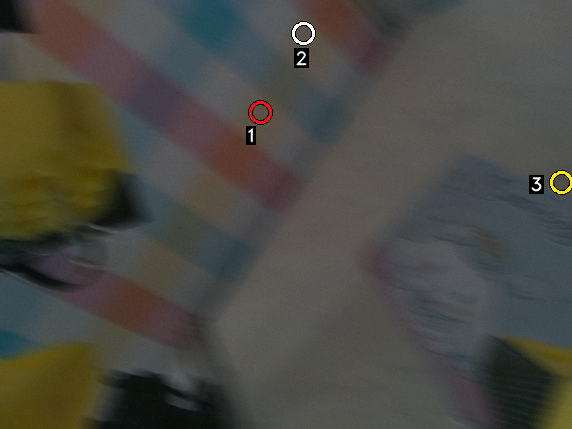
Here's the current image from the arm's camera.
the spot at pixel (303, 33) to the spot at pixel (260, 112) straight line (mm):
181
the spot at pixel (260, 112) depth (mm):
760
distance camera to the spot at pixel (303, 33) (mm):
763
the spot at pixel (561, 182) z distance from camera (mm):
318
